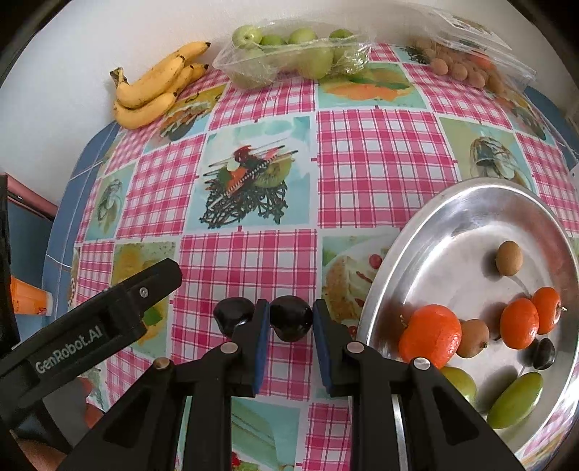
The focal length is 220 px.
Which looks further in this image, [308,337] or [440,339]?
[308,337]

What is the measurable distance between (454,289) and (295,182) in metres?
0.15

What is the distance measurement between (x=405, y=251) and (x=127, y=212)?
0.991 feet

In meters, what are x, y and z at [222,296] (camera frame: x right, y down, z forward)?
(-0.052, 0.038, 0.166)

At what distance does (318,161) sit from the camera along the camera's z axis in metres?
0.18

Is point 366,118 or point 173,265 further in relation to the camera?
point 366,118

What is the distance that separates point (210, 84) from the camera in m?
0.27

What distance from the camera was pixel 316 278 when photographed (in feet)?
0.50

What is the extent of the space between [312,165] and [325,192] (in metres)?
0.03

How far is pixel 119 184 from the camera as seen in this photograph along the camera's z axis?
25.5cm

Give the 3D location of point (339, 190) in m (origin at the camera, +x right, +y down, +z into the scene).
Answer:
(0.040, -0.046, 0.166)

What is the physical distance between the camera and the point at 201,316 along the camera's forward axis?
16.6 cm

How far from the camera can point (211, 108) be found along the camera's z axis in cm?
24.0

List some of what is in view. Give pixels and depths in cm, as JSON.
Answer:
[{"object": "dark plum", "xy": [291, 319], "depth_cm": 12.4}]

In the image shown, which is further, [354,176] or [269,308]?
[354,176]

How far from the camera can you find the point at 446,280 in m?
0.13

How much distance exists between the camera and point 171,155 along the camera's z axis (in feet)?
0.76

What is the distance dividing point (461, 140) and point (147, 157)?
381 mm
